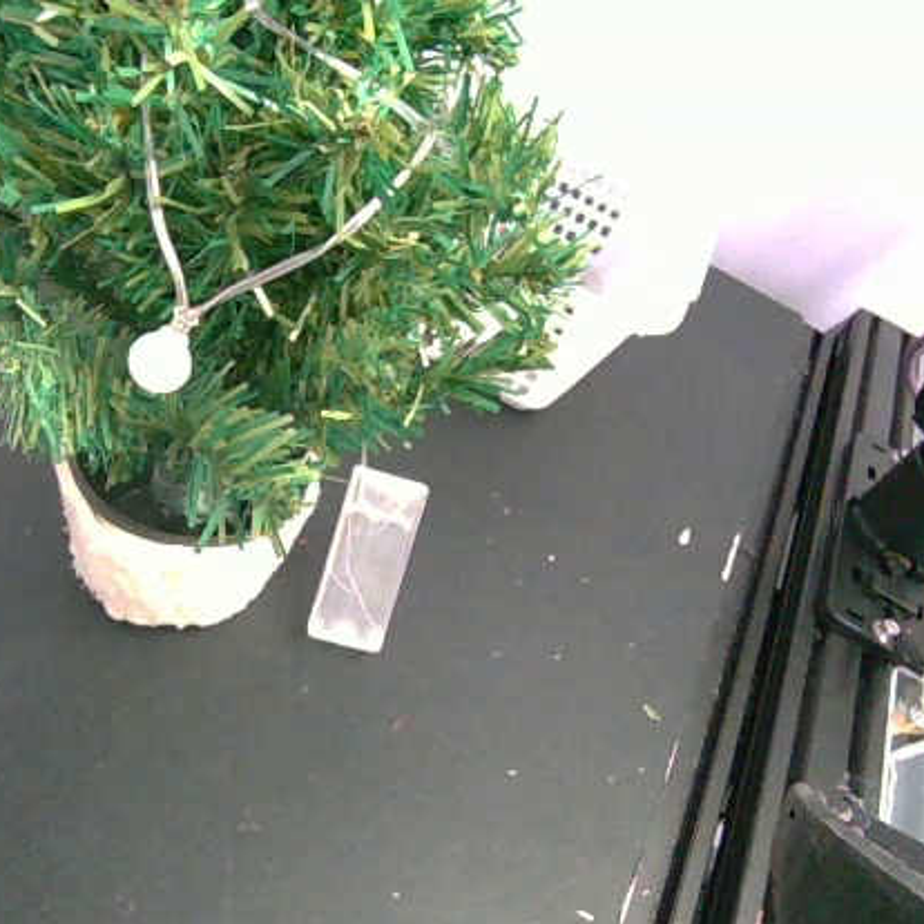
Prompt: On the image's horizontal axis, does the pale tag fall left or right of the white bauble?
Response: Right

Prompt: Is the pale tag narrow enough for a 0.015m grip? True or false?
Response: False

Prompt: The little white pot near (x=164, y=570) is fixed in place; which horizontal direction should the pale tag be shifted to reach it?
Response: Left

Prompt: With the little white pot near (x=164, y=570) as the fixed target, is the white bauble moved down or up in the image?
Response: Down

Prompt: With respect to the picture, does the pale tag head down or up to reach the white bauble?
Response: Up

